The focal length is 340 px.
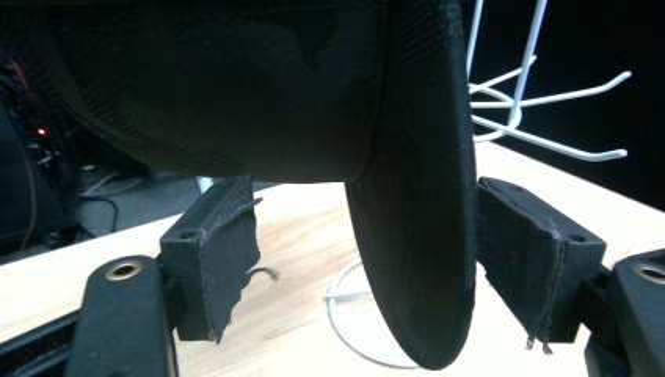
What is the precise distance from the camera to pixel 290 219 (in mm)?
459

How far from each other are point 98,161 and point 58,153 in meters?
0.35

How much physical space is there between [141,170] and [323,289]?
1.80 meters

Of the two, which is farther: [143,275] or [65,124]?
[65,124]

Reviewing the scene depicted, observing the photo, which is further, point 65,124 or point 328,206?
point 65,124

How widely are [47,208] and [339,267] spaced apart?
1.36 metres

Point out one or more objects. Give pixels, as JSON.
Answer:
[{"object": "brim", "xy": [421, 236]}]

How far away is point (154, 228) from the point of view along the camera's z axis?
0.45m

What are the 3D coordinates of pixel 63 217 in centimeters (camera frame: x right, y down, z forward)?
(-104.1, 11.1, 130.5)

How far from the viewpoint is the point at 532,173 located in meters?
0.55

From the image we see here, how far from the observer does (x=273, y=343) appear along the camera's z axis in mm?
303

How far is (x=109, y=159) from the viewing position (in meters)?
1.84

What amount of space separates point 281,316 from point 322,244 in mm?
110

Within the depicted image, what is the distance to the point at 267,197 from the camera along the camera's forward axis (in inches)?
20.08

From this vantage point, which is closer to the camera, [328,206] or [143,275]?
[143,275]

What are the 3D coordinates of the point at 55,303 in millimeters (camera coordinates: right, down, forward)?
(-284, 118, 346)

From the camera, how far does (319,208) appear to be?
0.48m

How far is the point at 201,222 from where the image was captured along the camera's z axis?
0.258 ft
